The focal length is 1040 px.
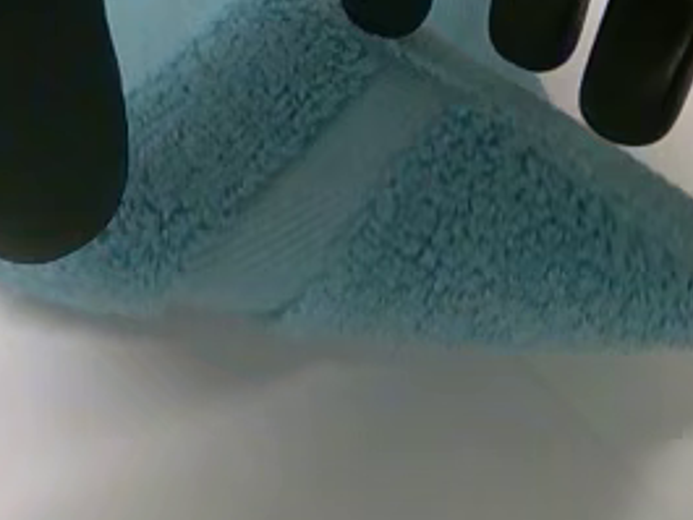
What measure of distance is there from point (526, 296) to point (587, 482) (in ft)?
0.11

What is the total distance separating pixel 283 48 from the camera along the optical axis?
0.18m

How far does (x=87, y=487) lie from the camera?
0.492 ft

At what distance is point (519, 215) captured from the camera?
17.7cm

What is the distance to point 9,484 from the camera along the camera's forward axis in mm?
148

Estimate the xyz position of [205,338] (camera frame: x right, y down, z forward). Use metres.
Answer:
(-0.022, 0.012, 0.165)

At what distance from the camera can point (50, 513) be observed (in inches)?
5.80

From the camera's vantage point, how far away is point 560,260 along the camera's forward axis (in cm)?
17.8

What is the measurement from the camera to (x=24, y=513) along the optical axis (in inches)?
5.78

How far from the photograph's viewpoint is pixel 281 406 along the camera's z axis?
0.533 ft

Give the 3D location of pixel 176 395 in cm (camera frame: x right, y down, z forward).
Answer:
(-2.5, 2.0, 15.9)

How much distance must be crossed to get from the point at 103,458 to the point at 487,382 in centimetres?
6.3

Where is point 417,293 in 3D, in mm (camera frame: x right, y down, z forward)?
(12, 6, 175)

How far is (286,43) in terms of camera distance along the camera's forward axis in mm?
176
